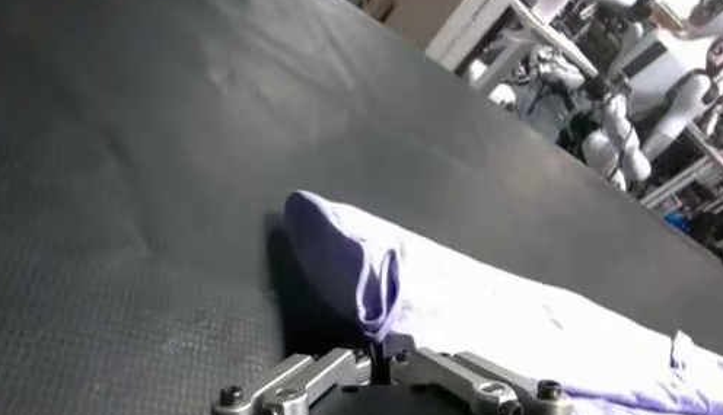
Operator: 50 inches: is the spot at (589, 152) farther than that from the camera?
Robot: yep
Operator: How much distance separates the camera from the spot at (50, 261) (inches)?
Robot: 6.5 inches
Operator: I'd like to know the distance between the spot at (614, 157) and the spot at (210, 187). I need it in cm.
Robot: 207.8 centimeters
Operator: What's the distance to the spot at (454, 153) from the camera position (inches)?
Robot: 17.1 inches
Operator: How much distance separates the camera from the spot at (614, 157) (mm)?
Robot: 1977 millimeters
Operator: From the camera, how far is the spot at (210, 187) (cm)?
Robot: 23.2 centimeters
